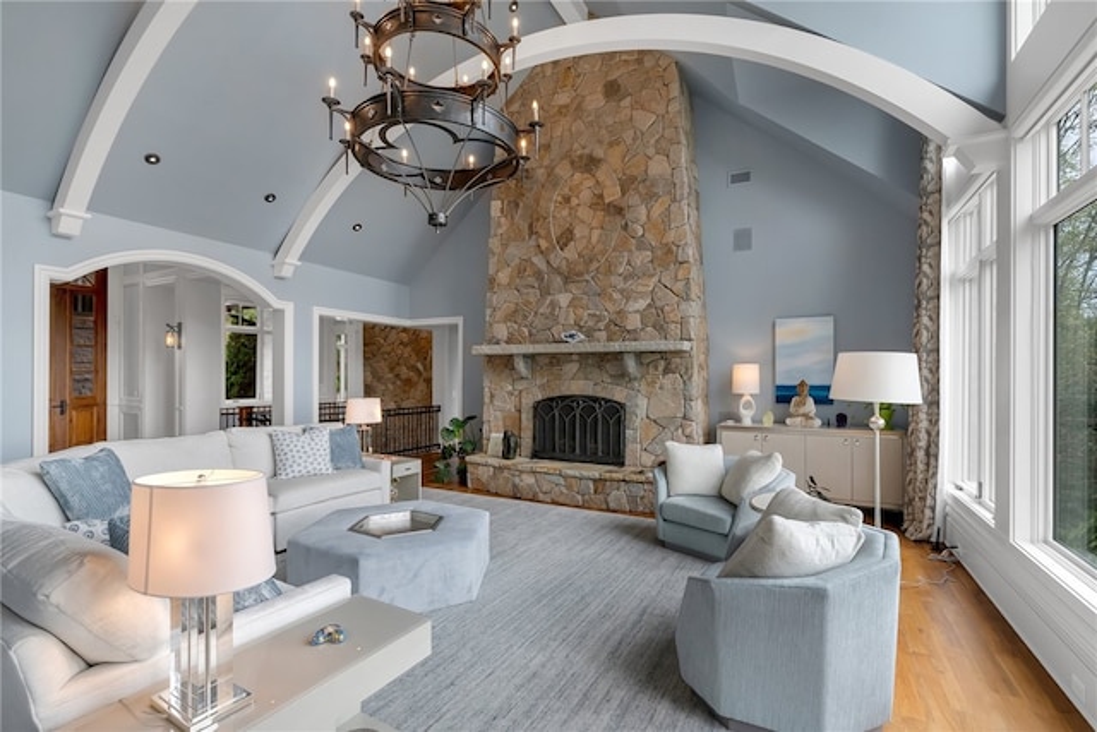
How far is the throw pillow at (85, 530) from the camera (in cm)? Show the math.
Opposite edges: (64, 524), (109, 533)
Actual size ≈ 22.5 cm
Size in the image = sqrt((109 - 64)^2 + (533 - 524)^2) = 46 px
Focal length ≈ 540 px
Distance from the camera = focal length * actual size / size in the image = 540 * 22.5 / 46 = 264.1 cm
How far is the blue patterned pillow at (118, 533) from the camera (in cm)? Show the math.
Opposite edges: (126, 512), (125, 554)
Actual size ≈ 16.2 cm
Size in the image = sqrt((126 - 125)^2 + (554 - 512)^2) = 42 px
Distance from the camera = focal length * actual size / size in the image = 540 * 16.2 / 42 = 208.3 cm
